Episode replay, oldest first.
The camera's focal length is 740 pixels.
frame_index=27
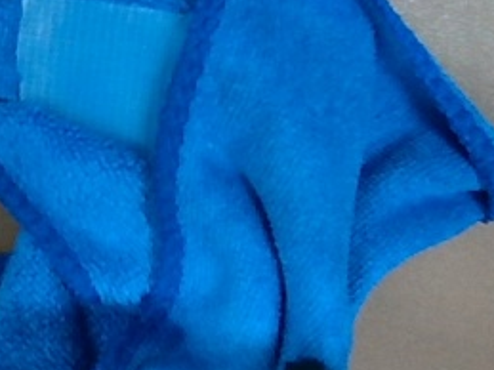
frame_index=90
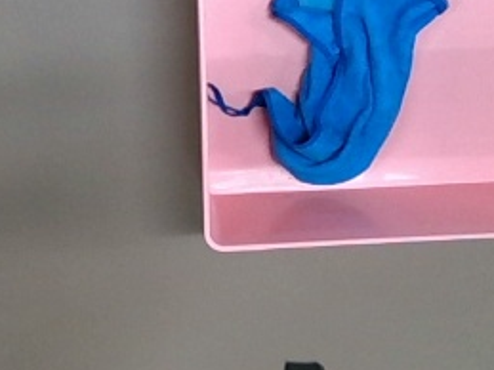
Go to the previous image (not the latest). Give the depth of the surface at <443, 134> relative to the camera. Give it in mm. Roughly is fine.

Maybe 166 mm.

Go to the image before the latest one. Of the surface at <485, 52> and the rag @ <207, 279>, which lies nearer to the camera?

It's the rag @ <207, 279>.

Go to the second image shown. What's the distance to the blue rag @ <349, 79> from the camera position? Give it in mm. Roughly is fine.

Somewhere near 608 mm.

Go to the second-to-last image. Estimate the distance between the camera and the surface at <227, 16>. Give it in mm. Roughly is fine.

Estimated at 144 mm.

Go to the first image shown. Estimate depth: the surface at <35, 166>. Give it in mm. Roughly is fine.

It's 138 mm away.

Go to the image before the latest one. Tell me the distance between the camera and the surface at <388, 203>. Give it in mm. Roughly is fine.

It's roughly 163 mm from the lens.

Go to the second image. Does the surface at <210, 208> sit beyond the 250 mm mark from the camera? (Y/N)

Y.

